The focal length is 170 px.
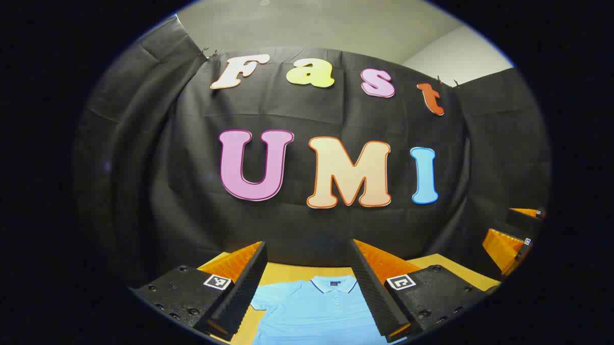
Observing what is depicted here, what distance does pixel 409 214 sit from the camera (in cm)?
54.2

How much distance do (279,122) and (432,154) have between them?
0.68 m

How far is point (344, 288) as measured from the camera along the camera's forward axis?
0.41m

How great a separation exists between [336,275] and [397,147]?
63.2 centimetres

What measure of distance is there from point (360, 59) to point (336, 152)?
0.66 metres

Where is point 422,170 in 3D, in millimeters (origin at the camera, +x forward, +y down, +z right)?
(557, -10, 482)

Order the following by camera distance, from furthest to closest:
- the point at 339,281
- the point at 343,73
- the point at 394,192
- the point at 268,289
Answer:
the point at 343,73 → the point at 394,192 → the point at 339,281 → the point at 268,289

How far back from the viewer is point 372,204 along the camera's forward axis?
56.0 cm

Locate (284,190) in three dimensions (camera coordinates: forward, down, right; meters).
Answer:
(0.568, 0.074, -0.079)

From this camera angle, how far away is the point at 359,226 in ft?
1.83

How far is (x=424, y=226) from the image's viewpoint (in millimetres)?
519

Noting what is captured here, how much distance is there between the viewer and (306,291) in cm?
39.9

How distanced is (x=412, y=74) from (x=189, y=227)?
1475 millimetres

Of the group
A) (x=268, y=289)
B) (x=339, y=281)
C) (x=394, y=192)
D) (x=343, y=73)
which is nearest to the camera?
(x=268, y=289)

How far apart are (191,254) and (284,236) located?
1.591 ft

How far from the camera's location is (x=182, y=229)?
52.6 centimetres

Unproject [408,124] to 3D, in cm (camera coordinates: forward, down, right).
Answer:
(59.4, -24.6, 45.6)

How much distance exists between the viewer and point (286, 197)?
56.6cm

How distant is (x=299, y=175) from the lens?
0.57 meters

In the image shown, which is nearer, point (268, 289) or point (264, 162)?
point (268, 289)

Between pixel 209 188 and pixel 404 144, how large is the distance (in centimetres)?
82.9

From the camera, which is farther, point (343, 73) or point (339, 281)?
point (343, 73)
